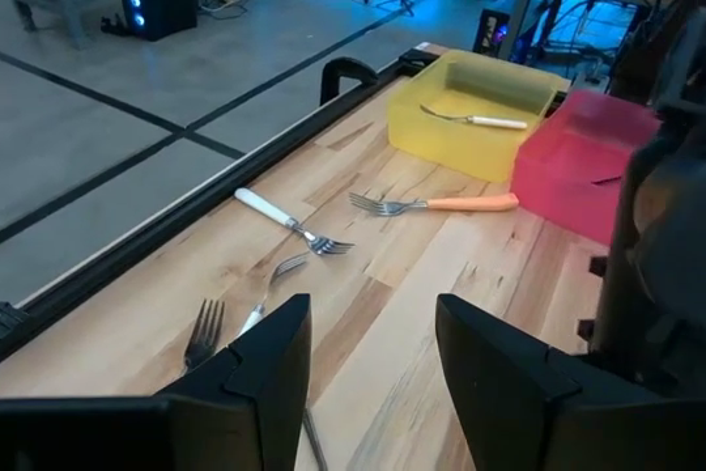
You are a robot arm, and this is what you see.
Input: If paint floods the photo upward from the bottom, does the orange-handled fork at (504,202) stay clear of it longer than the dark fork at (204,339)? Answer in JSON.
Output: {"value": "yes"}
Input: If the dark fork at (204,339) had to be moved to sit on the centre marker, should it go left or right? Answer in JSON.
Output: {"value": "right"}
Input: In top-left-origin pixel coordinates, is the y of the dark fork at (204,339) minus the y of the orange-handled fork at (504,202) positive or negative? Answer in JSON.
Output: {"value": "positive"}
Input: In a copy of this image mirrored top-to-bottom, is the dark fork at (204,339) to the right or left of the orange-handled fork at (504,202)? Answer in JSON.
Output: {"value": "left"}
